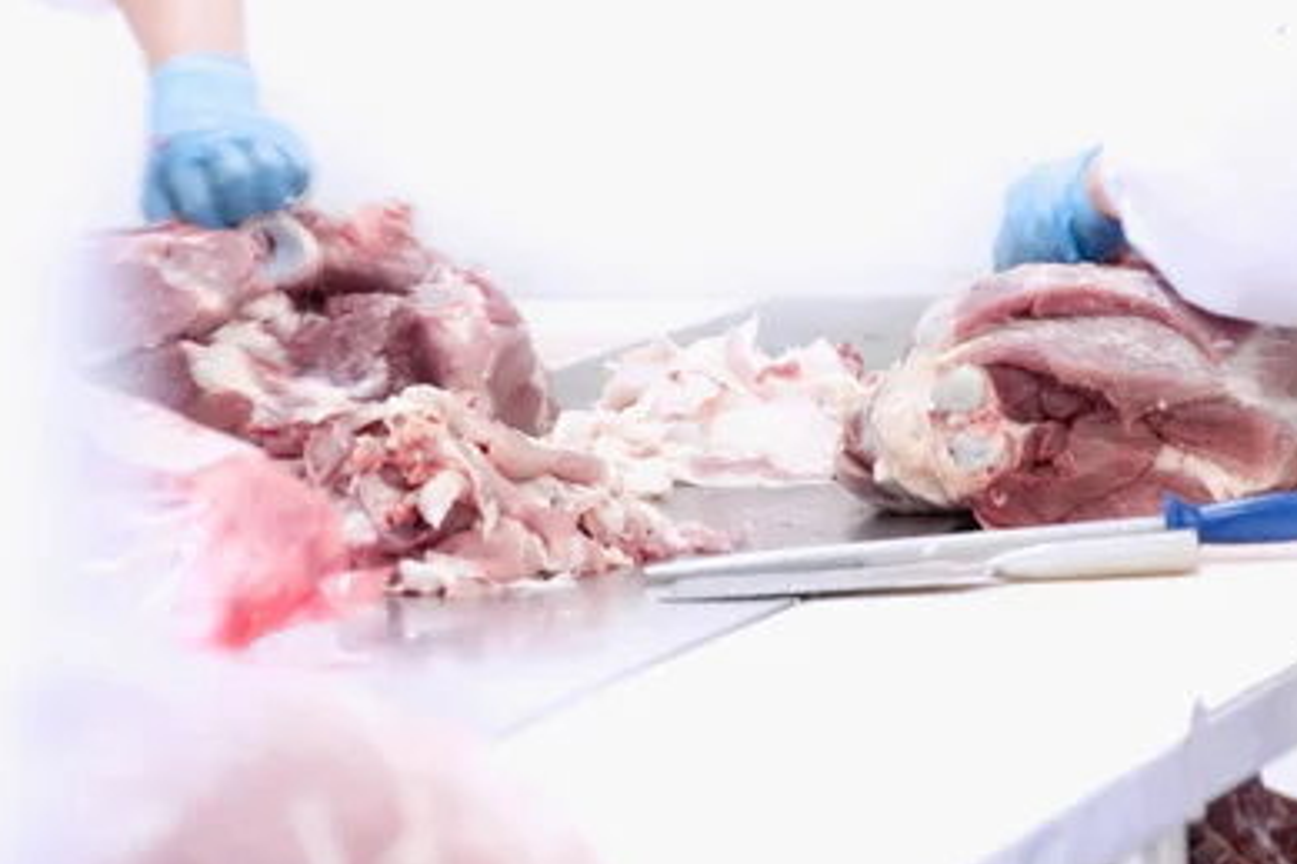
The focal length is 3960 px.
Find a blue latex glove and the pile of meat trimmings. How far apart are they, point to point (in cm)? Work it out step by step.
Blue latex glove: pixel (218, 148), depth ≈ 342.7 cm
Pile of meat trimmings: pixel (345, 418), depth ≈ 302.1 cm
Gap across the image ≈ 27.9 cm
Depth gap = 342.7 - 302.1 = 40.6 cm
Distance = √(gap across the image² + depth gap²) = √(27.9² + 40.6²) = 49.3 cm
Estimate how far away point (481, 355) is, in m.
3.275
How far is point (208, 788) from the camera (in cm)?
162.6
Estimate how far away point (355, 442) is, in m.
2.989
